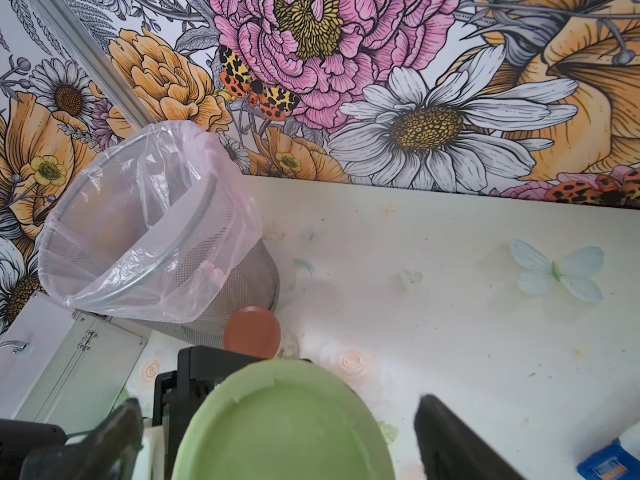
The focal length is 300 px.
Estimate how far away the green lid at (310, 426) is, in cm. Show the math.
True size: about 6.9 cm
Edge pixels: (189, 426), (377, 426)
Apparent size = 377 - 189 = 188 px
Distance = focal length * true size / apparent size = 300 * 6.9 / 188 = 11.0 cm
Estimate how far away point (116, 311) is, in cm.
31.9
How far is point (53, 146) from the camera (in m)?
0.592
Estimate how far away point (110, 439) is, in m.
0.074
